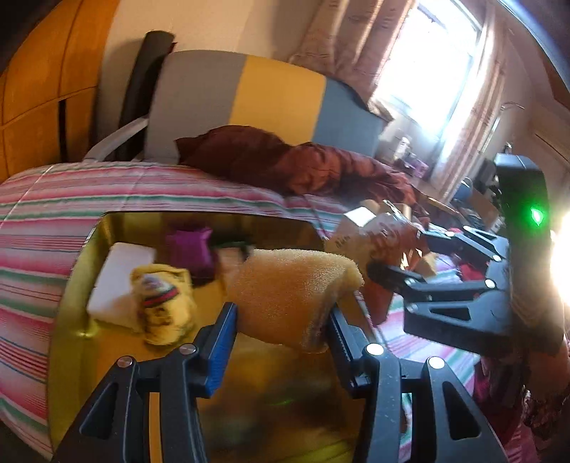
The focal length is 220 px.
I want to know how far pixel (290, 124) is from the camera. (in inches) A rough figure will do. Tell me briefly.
Relative to the camera, pixel (290, 124) sits at a depth of 34 in.
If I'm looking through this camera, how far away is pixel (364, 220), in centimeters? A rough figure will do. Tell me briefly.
In this image, the depth of pixel (364, 220) is roughly 36 cm.
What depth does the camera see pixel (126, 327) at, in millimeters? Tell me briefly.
In this image, the depth of pixel (126, 327) is roughly 167 mm.
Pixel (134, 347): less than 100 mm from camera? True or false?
false
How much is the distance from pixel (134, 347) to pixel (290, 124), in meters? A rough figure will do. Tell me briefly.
The Euclidean distance from pixel (134, 347) to pixel (290, 124) measures 0.97 m.
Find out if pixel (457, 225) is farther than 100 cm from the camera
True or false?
true
